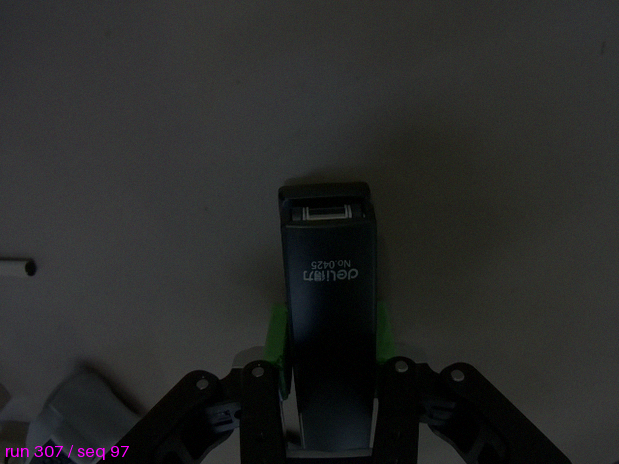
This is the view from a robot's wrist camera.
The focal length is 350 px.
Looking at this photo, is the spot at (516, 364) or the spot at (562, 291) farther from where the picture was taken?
the spot at (516, 364)
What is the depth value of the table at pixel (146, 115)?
0.125 metres
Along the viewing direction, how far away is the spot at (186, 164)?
0.133 metres
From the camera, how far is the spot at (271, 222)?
0.139 metres
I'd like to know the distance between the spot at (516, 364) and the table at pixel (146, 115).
0.214 metres
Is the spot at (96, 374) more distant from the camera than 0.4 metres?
no
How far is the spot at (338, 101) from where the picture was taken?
0.114 metres
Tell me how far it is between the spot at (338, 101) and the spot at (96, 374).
0.243 metres
